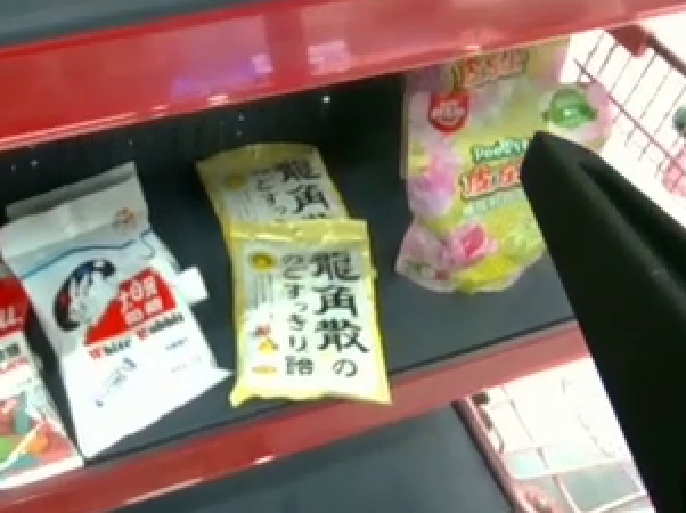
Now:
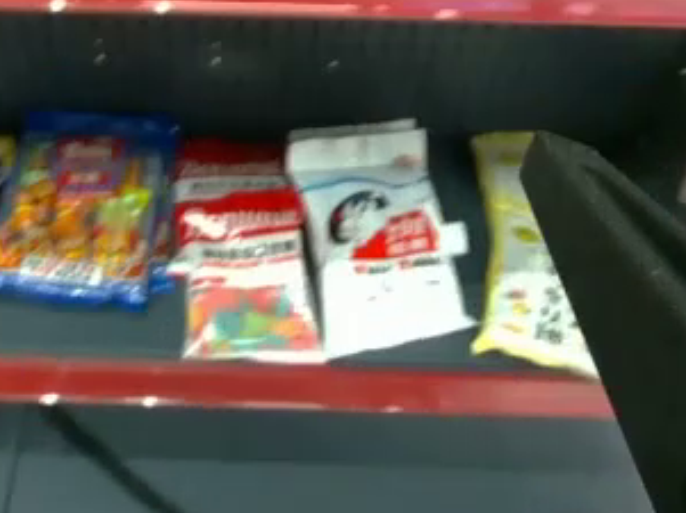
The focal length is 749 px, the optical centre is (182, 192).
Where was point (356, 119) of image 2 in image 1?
[74, 176]
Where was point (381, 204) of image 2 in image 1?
[107, 271]
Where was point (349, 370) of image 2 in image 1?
[113, 464]
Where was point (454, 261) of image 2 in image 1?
[194, 311]
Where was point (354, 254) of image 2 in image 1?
[88, 337]
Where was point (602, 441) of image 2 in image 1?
hidden
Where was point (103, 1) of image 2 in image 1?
out of view
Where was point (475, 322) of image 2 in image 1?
[228, 372]
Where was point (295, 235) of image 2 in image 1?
[19, 335]
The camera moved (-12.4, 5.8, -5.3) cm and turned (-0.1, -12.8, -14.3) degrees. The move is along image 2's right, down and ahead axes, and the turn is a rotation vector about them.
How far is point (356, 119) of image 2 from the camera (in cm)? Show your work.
Match in image 1: (74, 176)
Lens distortion: small
Corrected for the turn = (74, 176) rotated by (0.1, 12.8, 14.3) degrees = (248, 170)
Parallax in x = 248 - 356 = -108 px
Pixels from centre = 248 - 182 = 66 px
Depth = (focal length * move right - pixels from centre * move ahead) / parallax = (749 * (-12.4) - 66 * (-5.3)) / (-108) = (-9287.6 - (-349.8)) / (-108) = -8937.8 / (-108) = 82.8 cm
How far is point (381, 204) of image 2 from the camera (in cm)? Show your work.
Match in image 1: (107, 271)
Lens distortion: small
Corrected for the turn = (107, 271) rotated by (0.1, 12.8, 14.3) degrees = (256, 270)
Parallax in x = 256 - 381 = -125 px
Pixels from centre = 256 - 182 = 74 px
Depth = (focal length * move right - pixels from centre * move ahead) / parallax = (749 * (-12.4) - 74 * (-5.3)) / (-125) = (-9287.6 - (-392.2)) / (-125) = -8895.4 / (-125) = 71.2 cm
